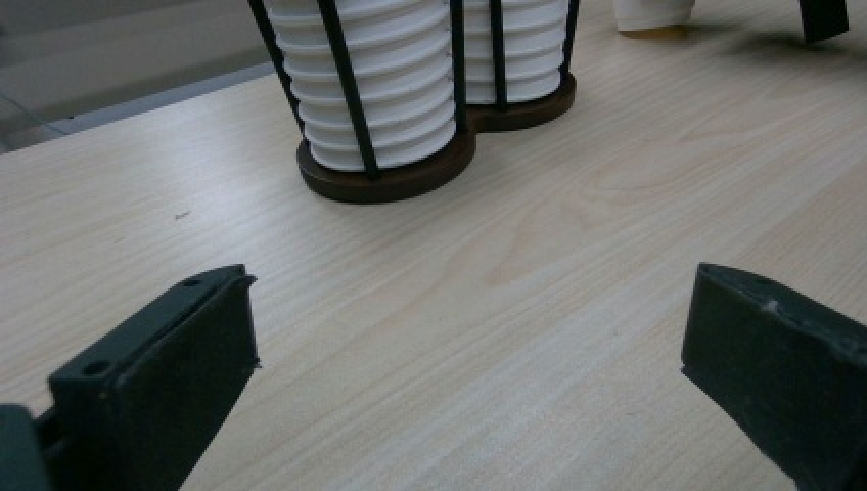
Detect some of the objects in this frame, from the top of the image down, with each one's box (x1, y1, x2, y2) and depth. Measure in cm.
white cup stack: [266, 0, 456, 172]; 19.6 cm
white cup stack: [464, 0, 568, 104]; 25.3 cm
black plastic part: [317, 0, 380, 180]; 21.6 cm
black plastic part: [489, 0, 509, 110]; 25.9 cm
black plastic part: [450, 0, 468, 131]; 22.6 cm
black plastic part: [560, 0, 581, 80]; 29.6 cm
white paper cup: [270, 0, 450, 53]; 18.8 cm
white paper cup: [464, 18, 566, 61]; 25.5 cm
white paper cup: [284, 25, 450, 82]; 19.4 cm
white paper cup: [466, 49, 564, 84]; 26.5 cm
white paper cup: [466, 72, 560, 104]; 27.1 cm
white paper cup: [299, 78, 454, 131]; 21.6 cm
white paper cup: [305, 100, 454, 151]; 21.9 cm
white paper cup: [311, 121, 456, 172]; 22.5 cm

